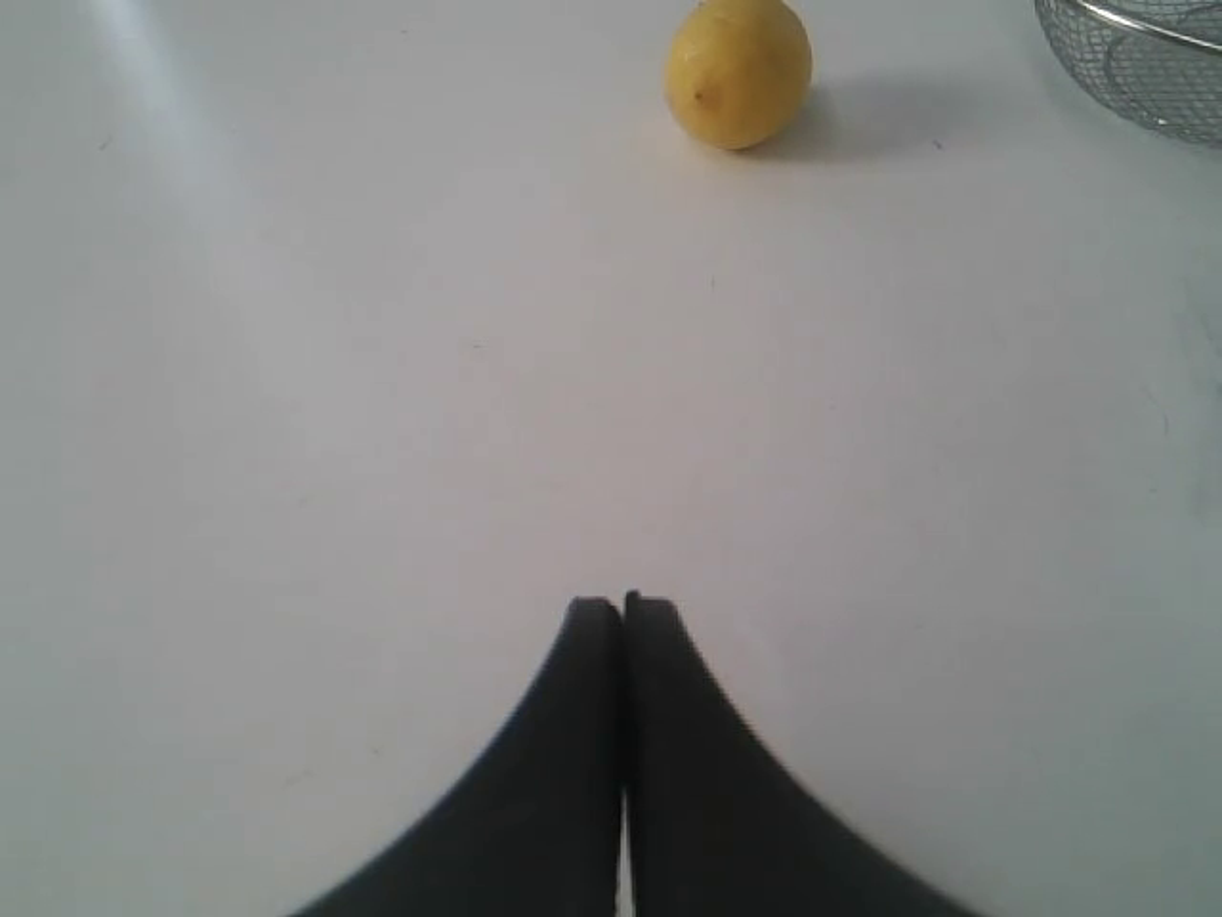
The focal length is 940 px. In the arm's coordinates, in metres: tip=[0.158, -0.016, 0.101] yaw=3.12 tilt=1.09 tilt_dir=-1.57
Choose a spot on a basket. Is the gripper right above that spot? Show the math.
Basket: at (1142, 56)
Where the gripper would land: (633, 915)
Offset right in the picture ≈ 0.192 m
Offset up in the picture ≈ 0.279 m
Picture right, in the arm's axes = (cos(yaw), sin(yaw)) = (cos(3.12), sin(3.12)) = (-1.000, 0.022)
Picture up, in the arm's axes = (-sin(yaw), cos(yaw)) = (-0.022, -1.000)
Move = offset right * picture right + offset up * picture up = 0.192 * (-1.000, 0.022) + 0.279 * (-0.022, -1.000) = (-0.198, -0.275) m
Target = tip + move = (0.158, -0.016) + (-0.198, -0.275) = (-0.040, -0.291) m
Length of the move = sqrt((-0.198)^2 + (-0.275)^2) = 0.339 m
Lined up (within 0.02 m)? 0.339 >= 0.02, so no
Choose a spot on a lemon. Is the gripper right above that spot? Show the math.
Lemon: at (739, 67)
Where the gripper would land: (633, 915)
Offset right in the picture ≈ 0.043 m
Offset up in the picture ≈ 0.272 m
Picture right, in the arm's axes = (cos(yaw), sin(yaw)) = (cos(3.12), sin(3.12)) = (-1.000, 0.022)
Picture up, in the arm's axes = (-sin(yaw), cos(yaw)) = (-0.022, -1.000)
Move = offset right * picture right + offset up * picture up = 0.043 * (-1.000, 0.022) + 0.272 * (-0.022, -1.000) = (-0.049, -0.271) m
Target = tip + move = (0.158, -0.016) + (-0.049, -0.271) = (0.109, -0.287) m
Length of the move = sqrt((-0.049)^2 + (-0.271)^2) = 0.275 m
Lined up (within 0.02 m)? 0.275 >= 0.02, so no
